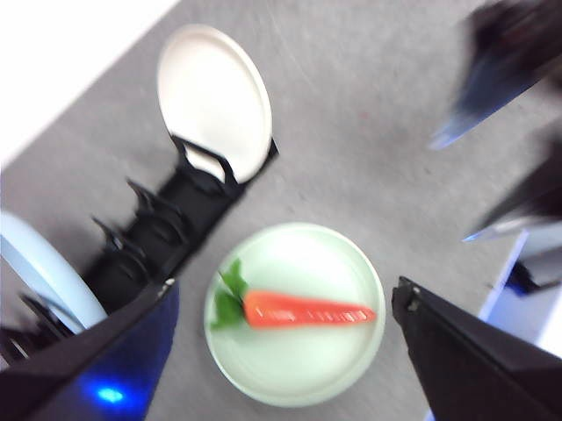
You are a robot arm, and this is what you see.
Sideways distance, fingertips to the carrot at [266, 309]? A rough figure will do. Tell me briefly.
About 2 centimetres left, I think.
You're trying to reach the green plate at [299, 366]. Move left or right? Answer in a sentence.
That's right.
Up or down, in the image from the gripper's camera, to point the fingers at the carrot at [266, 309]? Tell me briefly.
Down, as the camera sees it.
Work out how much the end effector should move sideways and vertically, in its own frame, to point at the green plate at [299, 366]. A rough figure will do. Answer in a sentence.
It's 1 centimetre right and 23 centimetres down in the gripper's frame.
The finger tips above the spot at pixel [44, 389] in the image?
Yes.
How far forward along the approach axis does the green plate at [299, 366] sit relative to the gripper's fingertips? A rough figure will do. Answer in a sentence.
The green plate at [299, 366] is 23 centimetres ahead.
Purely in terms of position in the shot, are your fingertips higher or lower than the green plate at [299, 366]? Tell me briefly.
The fingertips are higher in the shot.
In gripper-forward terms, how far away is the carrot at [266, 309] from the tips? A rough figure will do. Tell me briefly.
Around 25 centimetres to go.
